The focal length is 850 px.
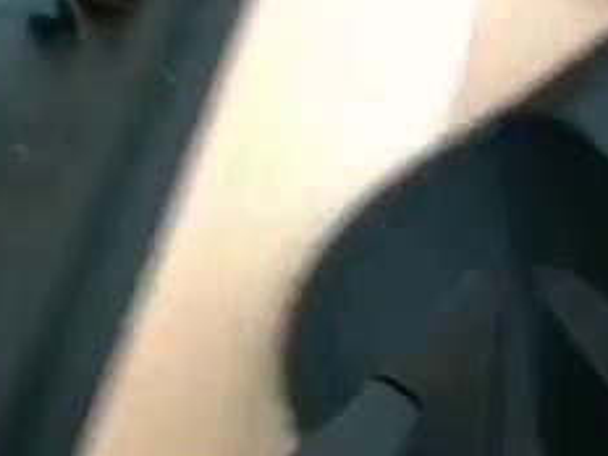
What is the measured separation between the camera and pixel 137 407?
15.5 cm

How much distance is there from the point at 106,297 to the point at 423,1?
89mm

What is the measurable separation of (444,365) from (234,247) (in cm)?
9.2

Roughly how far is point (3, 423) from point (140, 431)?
0.022m

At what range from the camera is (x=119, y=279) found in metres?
0.159

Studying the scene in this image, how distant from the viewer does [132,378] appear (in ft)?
0.512

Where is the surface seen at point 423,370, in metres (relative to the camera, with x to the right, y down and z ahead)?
(0.011, 0.012, 0.074)

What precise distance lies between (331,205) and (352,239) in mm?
24

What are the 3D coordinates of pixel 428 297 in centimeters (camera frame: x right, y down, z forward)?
(2.1, 1.1, 14.1)

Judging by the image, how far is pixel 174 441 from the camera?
0.507 ft

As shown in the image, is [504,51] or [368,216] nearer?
[368,216]

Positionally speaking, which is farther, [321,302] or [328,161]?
[328,161]

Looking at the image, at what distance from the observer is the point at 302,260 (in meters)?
0.164

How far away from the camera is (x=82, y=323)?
0.514 feet

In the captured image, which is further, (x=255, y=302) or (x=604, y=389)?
(x=255, y=302)

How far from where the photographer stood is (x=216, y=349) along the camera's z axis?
159mm

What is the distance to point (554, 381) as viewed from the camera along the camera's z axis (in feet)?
0.288

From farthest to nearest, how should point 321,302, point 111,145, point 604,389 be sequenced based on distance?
1. point 111,145
2. point 321,302
3. point 604,389

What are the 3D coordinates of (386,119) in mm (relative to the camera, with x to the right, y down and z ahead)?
(17, -22, 172)

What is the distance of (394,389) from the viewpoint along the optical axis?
71mm

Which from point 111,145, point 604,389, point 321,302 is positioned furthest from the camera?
point 111,145

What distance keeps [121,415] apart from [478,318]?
8.7 cm

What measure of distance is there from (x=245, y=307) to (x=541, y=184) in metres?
0.059
